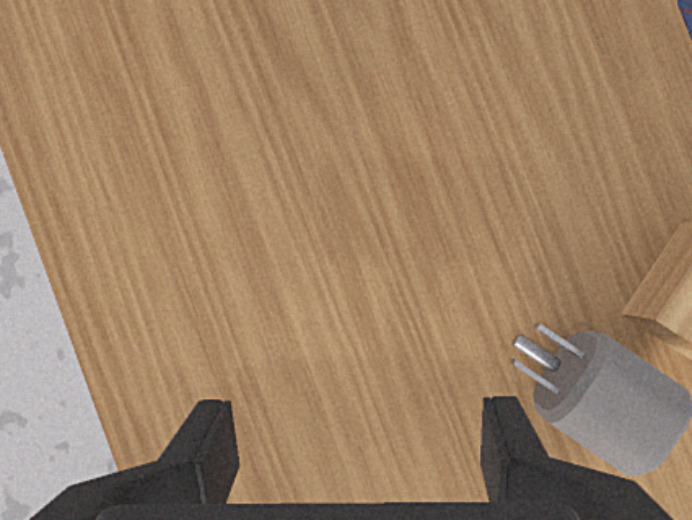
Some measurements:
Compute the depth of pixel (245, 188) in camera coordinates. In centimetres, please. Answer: ~18.6 cm
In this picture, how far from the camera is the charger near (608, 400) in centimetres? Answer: ~14.3 cm
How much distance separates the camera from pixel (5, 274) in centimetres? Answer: ~19.3 cm
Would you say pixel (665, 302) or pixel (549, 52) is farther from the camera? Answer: pixel (549, 52)
